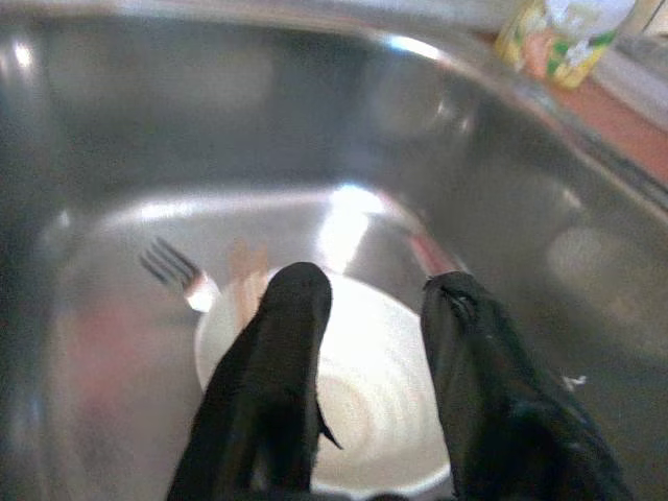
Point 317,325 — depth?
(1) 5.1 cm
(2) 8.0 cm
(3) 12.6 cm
2
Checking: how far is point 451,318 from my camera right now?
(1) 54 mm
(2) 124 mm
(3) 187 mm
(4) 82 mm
4
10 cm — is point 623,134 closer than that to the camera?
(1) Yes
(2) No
2
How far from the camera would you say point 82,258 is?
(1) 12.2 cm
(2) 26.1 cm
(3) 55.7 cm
2
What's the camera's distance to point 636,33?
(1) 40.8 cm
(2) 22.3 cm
1
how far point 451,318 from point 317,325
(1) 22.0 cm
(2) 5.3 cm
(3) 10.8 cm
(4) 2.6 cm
4
